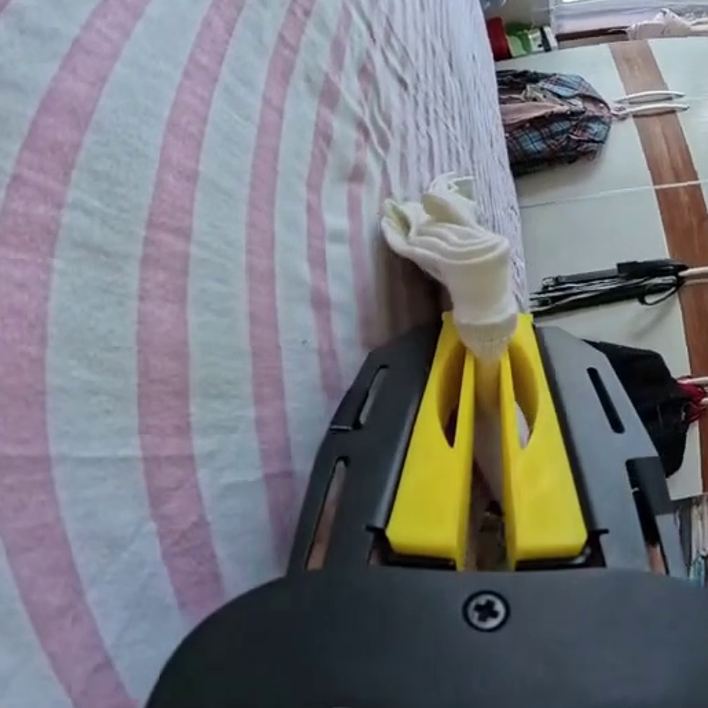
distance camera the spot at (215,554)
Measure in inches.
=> 4.9 in.
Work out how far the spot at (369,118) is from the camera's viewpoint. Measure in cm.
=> 28.0 cm.
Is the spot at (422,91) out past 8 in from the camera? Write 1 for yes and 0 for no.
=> 1
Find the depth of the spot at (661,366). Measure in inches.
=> 61.2 in.
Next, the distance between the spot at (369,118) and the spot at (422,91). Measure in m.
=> 0.231 m.
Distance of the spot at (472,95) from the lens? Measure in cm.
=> 82.2 cm.
